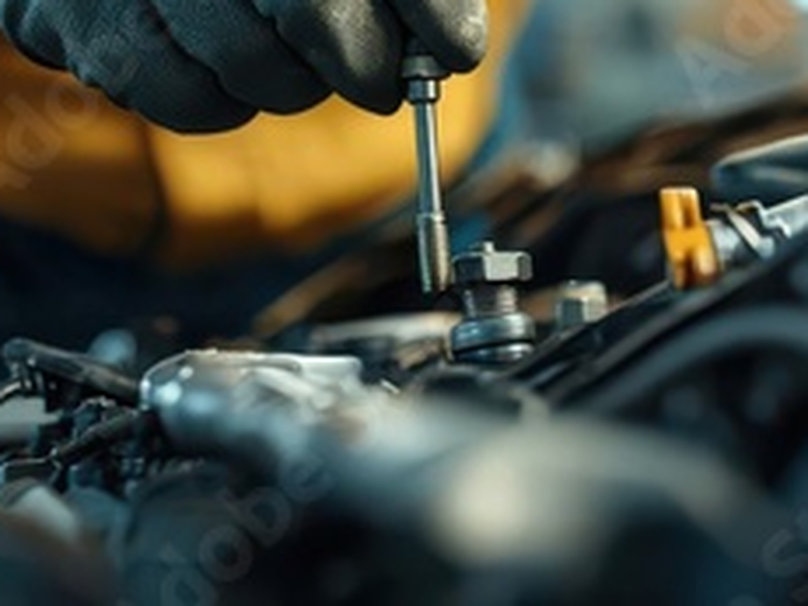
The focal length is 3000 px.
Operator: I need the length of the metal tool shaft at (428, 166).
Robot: Along its longest axis, the metal tool shaft at (428, 166) measures 6.9 cm.
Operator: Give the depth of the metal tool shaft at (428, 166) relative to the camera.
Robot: The z-distance from the camera to the metal tool shaft at (428, 166) is 83.5 cm.
